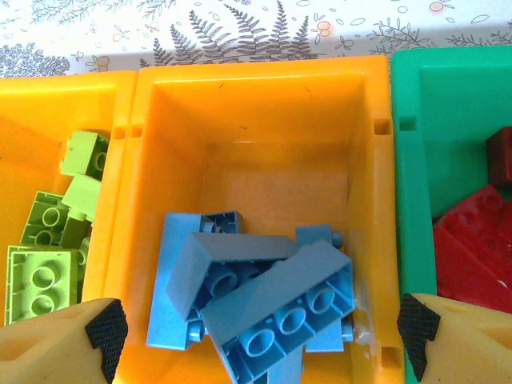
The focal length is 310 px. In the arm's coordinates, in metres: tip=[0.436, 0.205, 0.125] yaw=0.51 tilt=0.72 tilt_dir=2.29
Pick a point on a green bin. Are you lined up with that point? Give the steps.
Green bin: pixel (448, 104)
Going straight down, the gripper lands at: (274, 303)
Gap right in the picture ≈ 0.086 m
Gap up in the picture ≈ 0.090 m
Picture right, in the arm's axes = (cos(yaw), sin(yaw)) = (cos(0.51), sin(0.51)) = (0.873, 0.488)
Picture up, in the arm's axes = (-sin(yaw), cos(yaw)) = (-0.488, 0.873)
Move = gap right × picture right + gap up × picture up = 0.086 × (0.873, 0.488) + 0.090 × (-0.488, 0.873) = (0.031, 0.121) m
Target = tip + move = (0.436, 0.205) + (0.031, 0.121) = (0.467, 0.326) m
Distance to move = √(0.031² + 0.121²) = 0.125 m
Lined up (within 0.02 m)? 0.125 ≥ 0.02, so no
